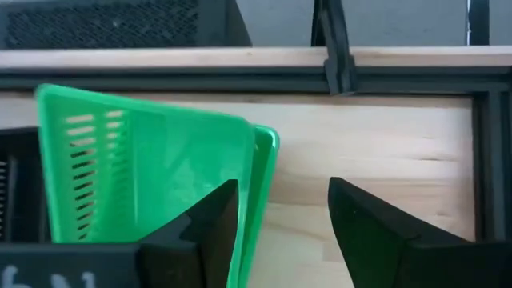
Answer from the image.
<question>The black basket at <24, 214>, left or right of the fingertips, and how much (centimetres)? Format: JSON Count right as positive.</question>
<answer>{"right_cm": -25.0}</answer>
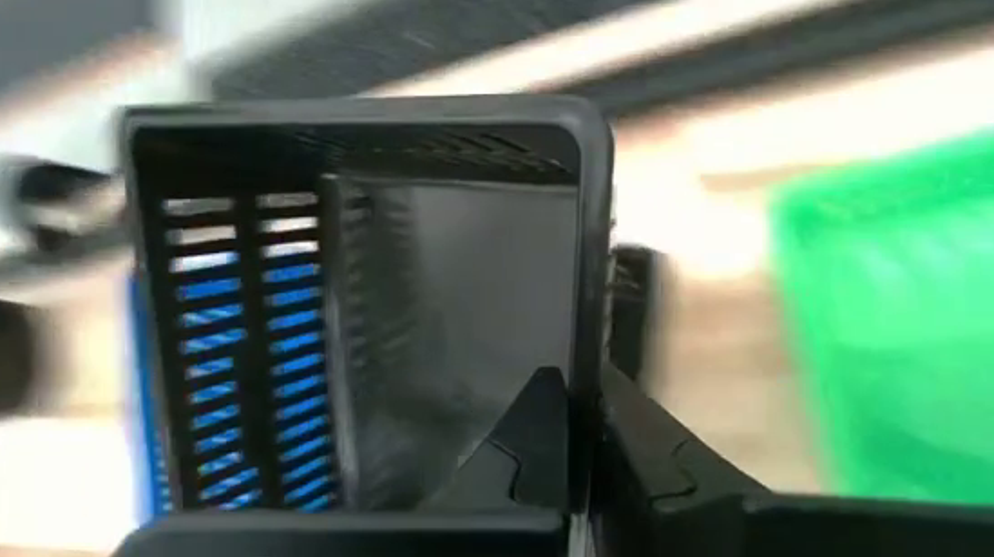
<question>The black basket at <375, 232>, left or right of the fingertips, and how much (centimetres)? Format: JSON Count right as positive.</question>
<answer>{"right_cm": -4.4}</answer>
